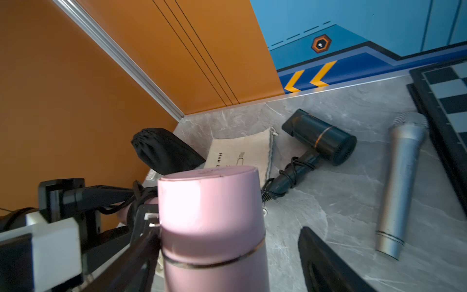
Suppose the robot picks up the black hair dryer, then the grey microphone. Which way does its hand move between the picks, right or left?
Right

If one person said the grey microphone is left of the black hair dryer and another said the black hair dryer is left of the grey microphone, which claim would be right, the second claim or the first claim?
The second claim

